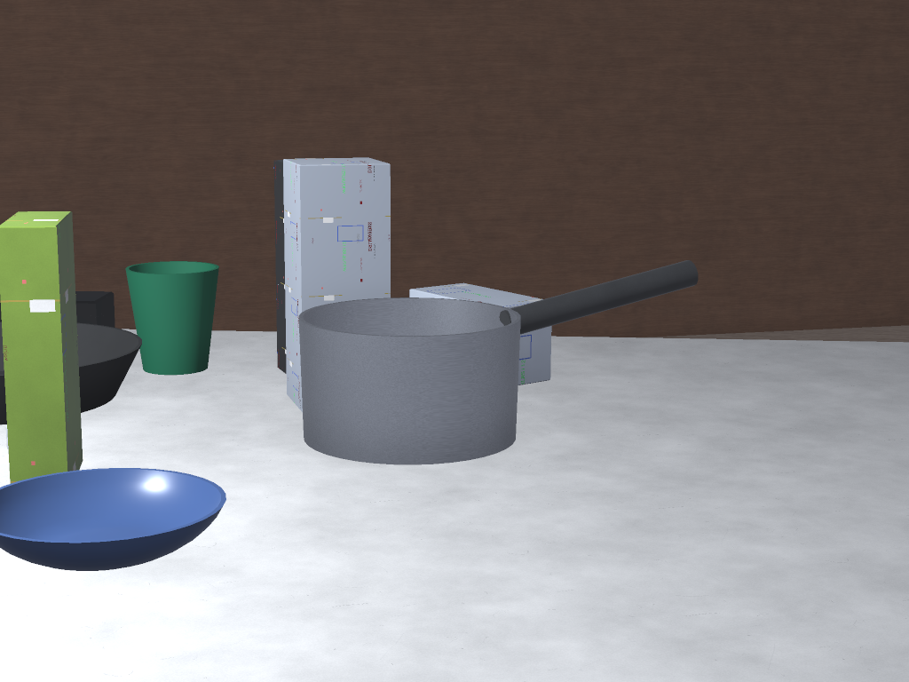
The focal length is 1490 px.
From where this photo was taken, how far away is the box seen at <40, 344>? Roughly is fine.
Answer: 1.0 m
Camera distance of the pot seen at <434, 375>? Roughly is fine.
Answer: 1.1 m
Need depth of the bowl seen at <105, 516> from the camera. Roughly is fine.
Answer: 0.9 m
From this vantage point, how far off is the cup seen at <173, 313>? Roughly is fine.
Answer: 1.3 m
